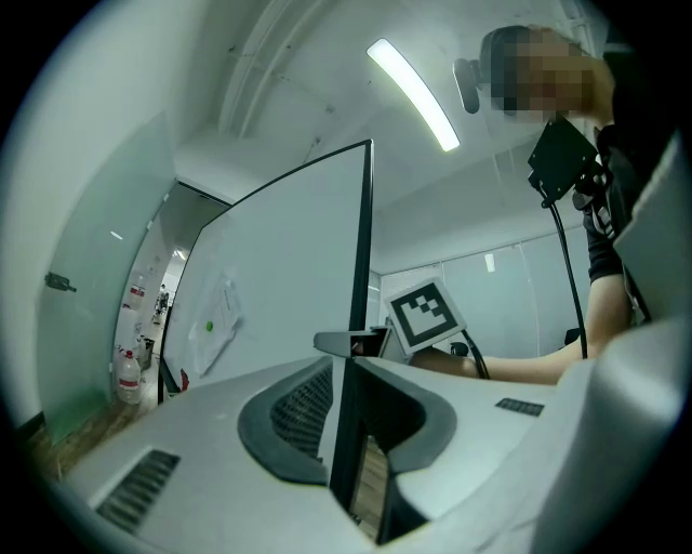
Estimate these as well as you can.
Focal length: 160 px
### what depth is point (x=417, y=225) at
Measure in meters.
2.71 m

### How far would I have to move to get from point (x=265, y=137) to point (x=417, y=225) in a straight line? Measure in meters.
2.85 m

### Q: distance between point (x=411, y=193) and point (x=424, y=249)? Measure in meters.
1.15 m

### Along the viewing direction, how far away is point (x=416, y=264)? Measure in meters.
2.58 m

